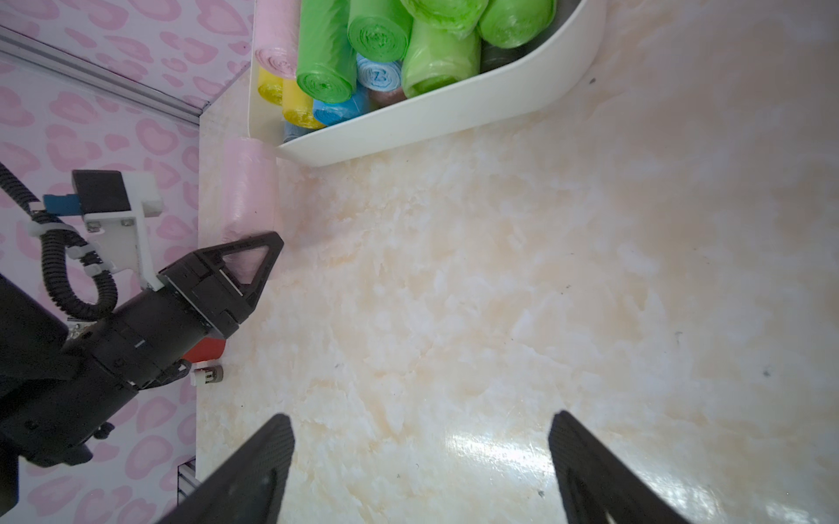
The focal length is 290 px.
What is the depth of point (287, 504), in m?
0.404
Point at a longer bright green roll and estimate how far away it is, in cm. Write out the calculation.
Location: (514, 20)
Endpoints: (478, 24), (549, 24)
Span in pixels = 549 - 478 = 71 px
Physical span ≈ 4.4 cm
Depth = focal length × physical span / span in pixels = 290 × 4.4 / 71 = 18.0 cm
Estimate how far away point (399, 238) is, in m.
0.312
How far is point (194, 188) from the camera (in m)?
0.693
